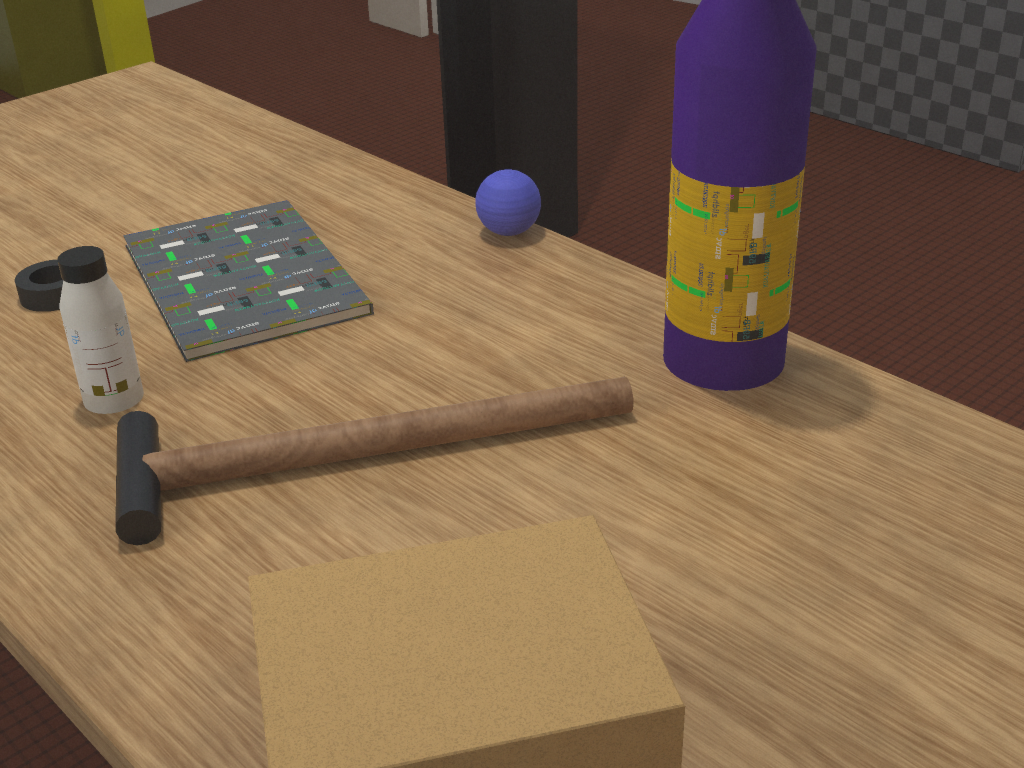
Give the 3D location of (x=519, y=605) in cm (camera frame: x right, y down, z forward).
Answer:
(0.4, 10.5, 60.6)

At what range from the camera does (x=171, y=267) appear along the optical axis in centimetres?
106.5

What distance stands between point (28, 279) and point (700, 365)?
1.783 feet

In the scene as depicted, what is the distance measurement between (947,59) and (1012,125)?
8.77 inches

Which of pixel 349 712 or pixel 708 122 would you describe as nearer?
pixel 349 712

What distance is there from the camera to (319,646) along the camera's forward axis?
1.927ft

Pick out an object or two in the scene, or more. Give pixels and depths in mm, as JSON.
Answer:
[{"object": "hammer", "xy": [332, 444], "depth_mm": 829}, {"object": "bottle", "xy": [98, 332], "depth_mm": 868}]

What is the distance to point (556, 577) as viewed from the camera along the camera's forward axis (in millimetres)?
622

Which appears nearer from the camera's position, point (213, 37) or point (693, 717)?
point (693, 717)

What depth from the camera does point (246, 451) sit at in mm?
819

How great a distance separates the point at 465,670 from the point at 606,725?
0.068m

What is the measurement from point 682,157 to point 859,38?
261.6cm

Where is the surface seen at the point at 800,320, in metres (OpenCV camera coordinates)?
(0.564, -0.124, 2.511)

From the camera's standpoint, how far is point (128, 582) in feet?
2.464

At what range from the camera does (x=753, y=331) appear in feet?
2.886

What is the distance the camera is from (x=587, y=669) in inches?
22.46

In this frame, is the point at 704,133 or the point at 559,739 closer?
the point at 559,739

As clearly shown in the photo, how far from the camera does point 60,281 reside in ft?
3.383
